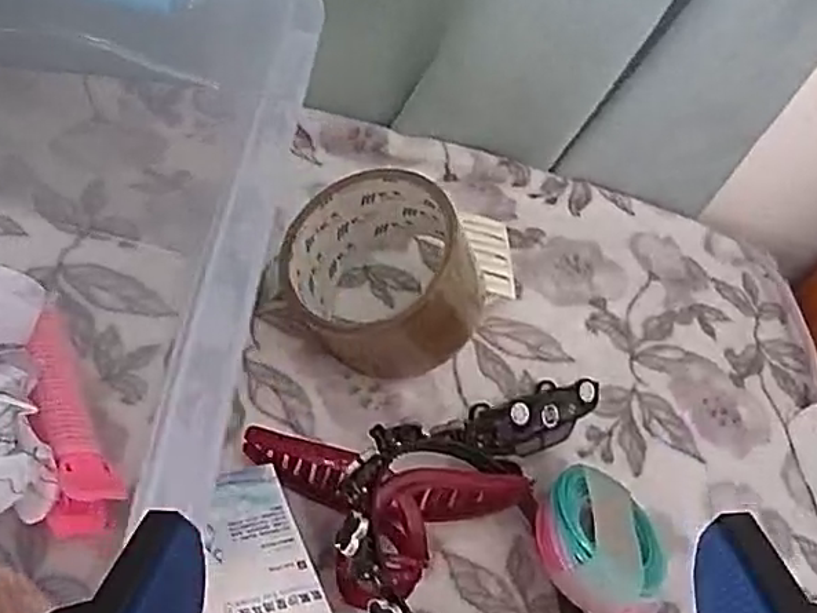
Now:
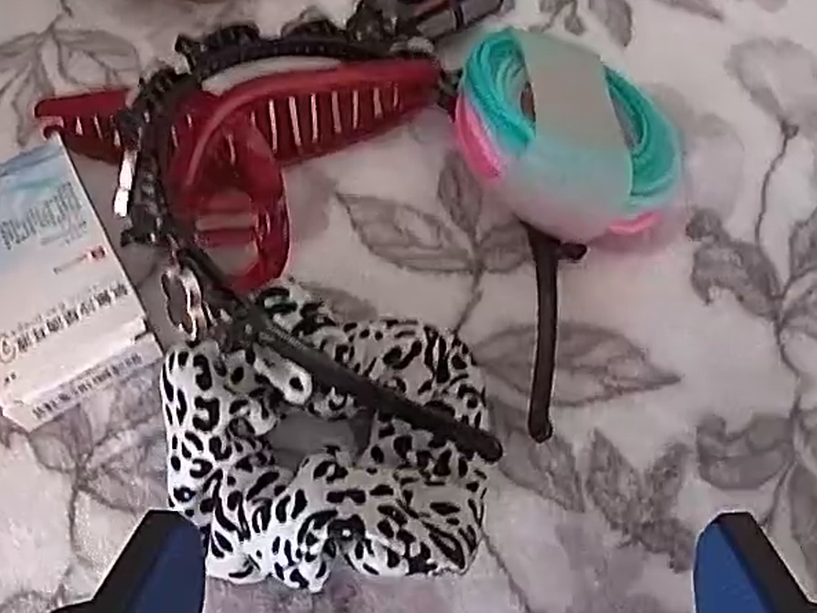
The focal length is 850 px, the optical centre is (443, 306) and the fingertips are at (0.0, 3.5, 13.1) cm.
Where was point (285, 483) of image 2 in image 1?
out of view
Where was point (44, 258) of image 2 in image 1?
[262, 557]
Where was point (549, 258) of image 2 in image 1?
out of view
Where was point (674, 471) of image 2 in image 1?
out of view
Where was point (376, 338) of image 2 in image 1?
out of view
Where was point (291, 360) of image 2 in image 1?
out of view
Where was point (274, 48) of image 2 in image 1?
[430, 445]
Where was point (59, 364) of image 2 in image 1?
out of view
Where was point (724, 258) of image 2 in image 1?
out of view
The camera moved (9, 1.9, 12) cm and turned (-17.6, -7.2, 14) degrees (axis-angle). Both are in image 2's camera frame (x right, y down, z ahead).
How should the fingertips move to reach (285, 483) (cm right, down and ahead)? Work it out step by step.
Same point in image 1: out of view, so can't triangulate
Depth by eye ≈ 18.3 cm
Right of the camera = (x - centre x) × depth / focal length = (285 - 443) × 18.3 / 850 = -3.4 cm
Down from the camera = (y - centre y) × depth / focal length = (483 - 306) × 18.3 / 850 = 3.8 cm
Offset = (right, down, depth) - fingertips = (-3.4, 3.8, 18.3) - (0.0, 3.5, 13.1) = (-3.4, 0.3, 5.2) cm
Between the fingers? no
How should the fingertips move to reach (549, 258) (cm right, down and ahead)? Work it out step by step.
Same point in image 1: out of view, so can't triangulate
Depth by eye ≈ 24.0 cm
Right of the camera = (x - centre x) × depth / focal length = (549 - 443) × 24.0 / 850 = 3.0 cm
Down from the camera = (y - centre y) × depth / focal length = (258 - 306) × 24.0 / 850 = -1.4 cm
Offset = (right, down, depth) - fingertips = (3.0, -1.4, 24.0) - (0.0, 3.5, 13.1) = (3.0, -4.9, 10.9) cm
Between the fingers? no
